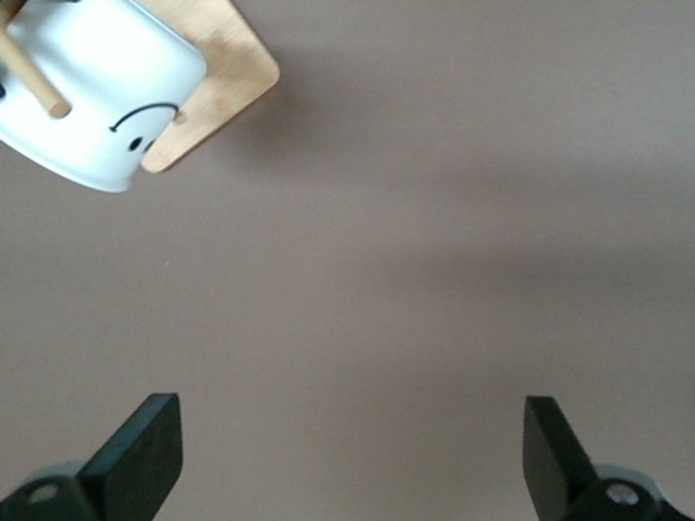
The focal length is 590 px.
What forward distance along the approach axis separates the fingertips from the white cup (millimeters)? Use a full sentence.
The fingertips would draw level with the white cup after a forward move of 125 mm.
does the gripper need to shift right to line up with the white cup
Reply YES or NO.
NO.
